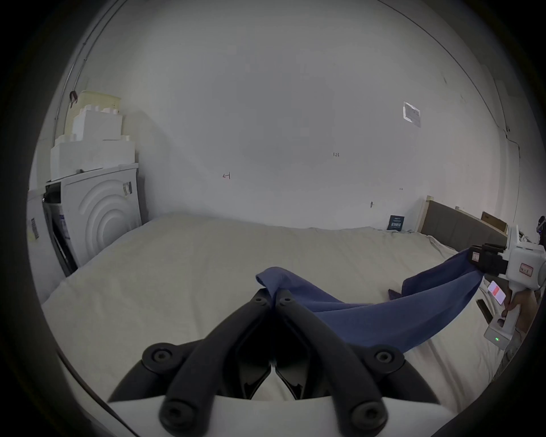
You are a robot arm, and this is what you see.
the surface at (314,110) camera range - 792 mm
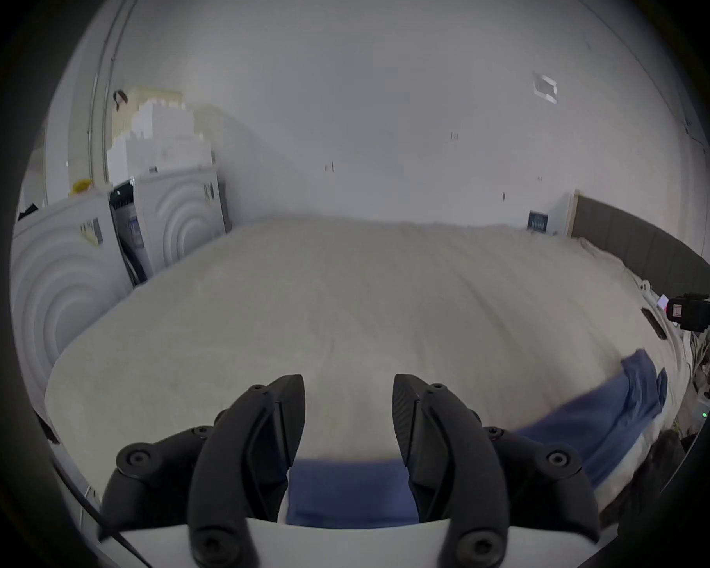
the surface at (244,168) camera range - 1008 mm
